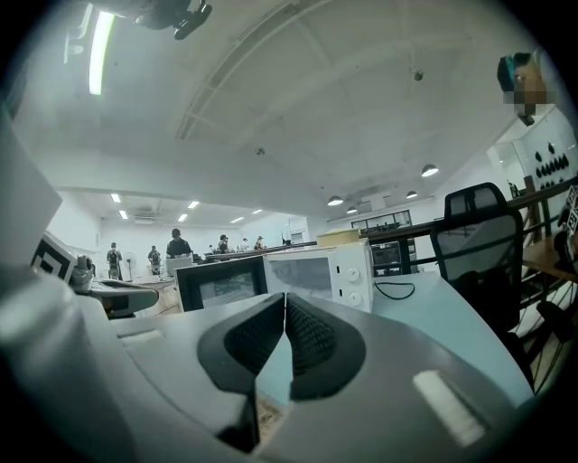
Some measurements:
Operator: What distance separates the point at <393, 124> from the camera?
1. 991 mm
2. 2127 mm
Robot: 2. 2127 mm
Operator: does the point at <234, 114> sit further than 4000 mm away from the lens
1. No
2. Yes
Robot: 1. No
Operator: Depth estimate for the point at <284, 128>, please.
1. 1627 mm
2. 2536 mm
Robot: 2. 2536 mm
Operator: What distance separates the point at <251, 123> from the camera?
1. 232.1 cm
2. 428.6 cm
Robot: 1. 232.1 cm
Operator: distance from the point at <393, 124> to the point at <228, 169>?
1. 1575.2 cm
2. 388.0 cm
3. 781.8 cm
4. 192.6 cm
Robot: 2. 388.0 cm
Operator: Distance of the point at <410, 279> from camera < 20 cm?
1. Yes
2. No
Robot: 2. No
